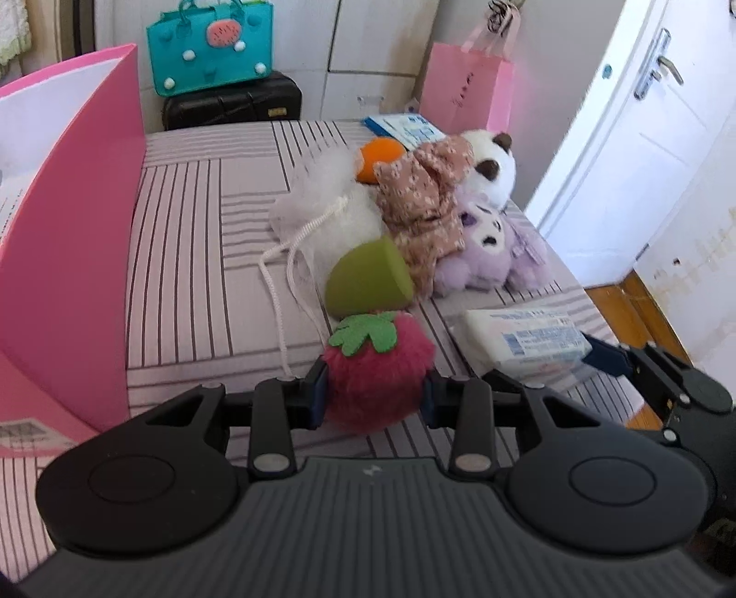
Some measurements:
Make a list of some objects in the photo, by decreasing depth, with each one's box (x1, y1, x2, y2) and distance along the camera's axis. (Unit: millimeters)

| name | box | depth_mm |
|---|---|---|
| pink paper bag | [419, 5, 520, 134] | 793 |
| black case | [162, 71, 302, 131] | 725 |
| teal felt bag | [147, 0, 273, 97] | 551 |
| orange ball | [356, 137, 406, 184] | 272 |
| white plush panda | [456, 130, 516, 210] | 242 |
| purple plush toy | [434, 194, 550, 295] | 217 |
| brown floral fabric | [374, 136, 474, 297] | 191 |
| white tissue pack | [451, 308, 592, 380] | 175 |
| green foam object | [324, 236, 414, 319] | 162 |

